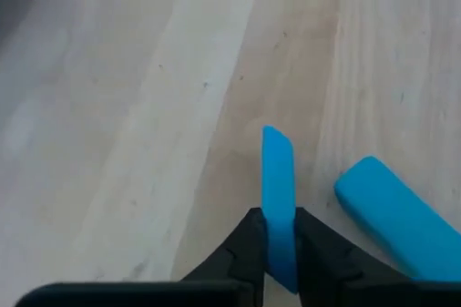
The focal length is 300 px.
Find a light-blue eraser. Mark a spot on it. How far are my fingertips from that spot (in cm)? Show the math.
Where the fingertips would meet: pixel (274, 218), depth ≈ 11.0 cm
Light-blue eraser: pixel (428, 247), depth ≈ 10.0 cm
Ahead = object depth − fingertip depth = 10.0 − 11.0 = -1.0 cm
Right of the fingertips ≈ 5.2 cm
Down from the fingertips ≈ 0.9 cm
Straight-line distance = √(ahead² + right² + down²) = √((-1.0)² + 5.2² + 0.9²) = 5.4 cm
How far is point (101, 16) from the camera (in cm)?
17.6
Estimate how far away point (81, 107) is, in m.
0.15
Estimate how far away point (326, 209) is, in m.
0.12
